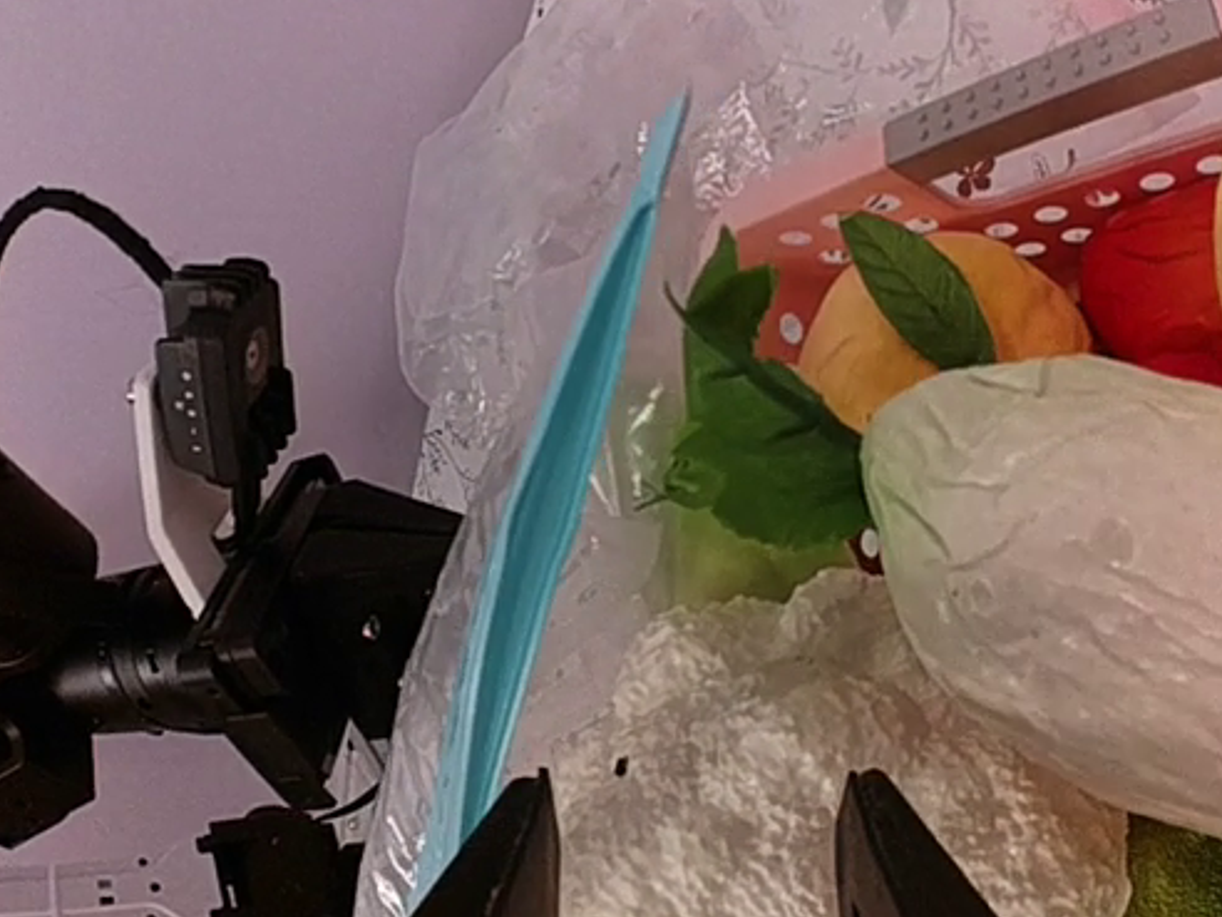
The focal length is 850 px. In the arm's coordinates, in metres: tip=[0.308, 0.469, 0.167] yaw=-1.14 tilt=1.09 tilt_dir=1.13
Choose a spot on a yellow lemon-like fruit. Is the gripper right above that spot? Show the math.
Yellow lemon-like fruit: at (855, 361)
Where the gripper would land: (921, 758)
Error right in the image: about -0.031 m
Error up in the image: about 0.079 m
Image right, in the arm's axes = (cos(yaw), sin(yaw)) = (cos(-1.14), sin(-1.14)) = (0.418, -0.909)
Image up, in the arm's axes = (-sin(yaw), cos(yaw)) = (0.909, 0.418)
Move = error right * image right + error up * image up = -0.031 * (0.418, -0.909) + 0.079 * (0.909, 0.418) = (0.059, 0.061) m
Goal = tip + move = (0.308, 0.469) + (0.059, 0.061) = (0.367, 0.530) m
Distance to move = sqrt(0.059^2 + 0.061^2) = 0.085 m
Lined up (within 0.02 m)? 0.085 >= 0.02, so no
